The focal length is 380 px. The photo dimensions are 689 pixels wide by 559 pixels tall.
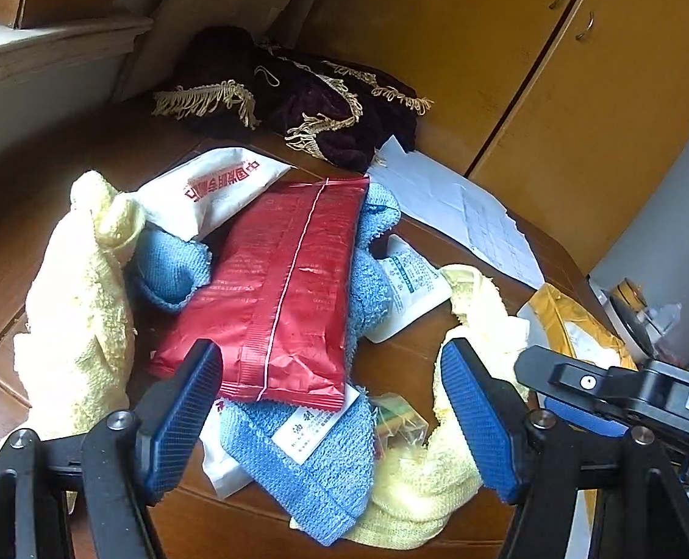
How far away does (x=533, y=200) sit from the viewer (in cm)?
68.1

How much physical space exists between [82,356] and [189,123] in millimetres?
296

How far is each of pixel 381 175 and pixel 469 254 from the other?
5.81 inches

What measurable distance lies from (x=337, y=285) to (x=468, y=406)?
8.7cm

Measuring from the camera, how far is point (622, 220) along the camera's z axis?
0.690m

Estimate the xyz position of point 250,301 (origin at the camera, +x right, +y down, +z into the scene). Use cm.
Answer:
(-4.0, 1.0, 15.7)

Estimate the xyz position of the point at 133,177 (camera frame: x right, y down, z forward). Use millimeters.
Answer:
(-154, -72, 236)

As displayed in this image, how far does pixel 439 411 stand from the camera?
198mm

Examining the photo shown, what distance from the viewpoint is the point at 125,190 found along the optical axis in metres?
0.223

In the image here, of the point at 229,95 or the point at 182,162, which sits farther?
the point at 229,95

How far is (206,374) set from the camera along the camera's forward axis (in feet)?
0.328

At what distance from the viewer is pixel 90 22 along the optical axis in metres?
0.177

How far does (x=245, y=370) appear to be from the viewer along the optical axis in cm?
13.7

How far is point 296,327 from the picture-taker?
14.6 cm

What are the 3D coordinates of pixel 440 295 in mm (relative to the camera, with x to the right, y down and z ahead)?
(71, 13, 272)

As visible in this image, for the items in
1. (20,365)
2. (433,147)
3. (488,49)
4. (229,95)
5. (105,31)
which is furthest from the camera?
(433,147)

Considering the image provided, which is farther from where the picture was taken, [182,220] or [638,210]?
[638,210]

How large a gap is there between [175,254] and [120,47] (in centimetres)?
23.1

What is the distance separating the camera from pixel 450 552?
0.147 metres

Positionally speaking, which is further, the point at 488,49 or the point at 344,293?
the point at 488,49

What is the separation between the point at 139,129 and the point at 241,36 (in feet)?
0.491

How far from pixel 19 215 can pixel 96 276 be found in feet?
0.377

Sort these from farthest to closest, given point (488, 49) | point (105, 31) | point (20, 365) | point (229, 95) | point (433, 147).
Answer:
point (433, 147) → point (488, 49) → point (229, 95) → point (105, 31) → point (20, 365)
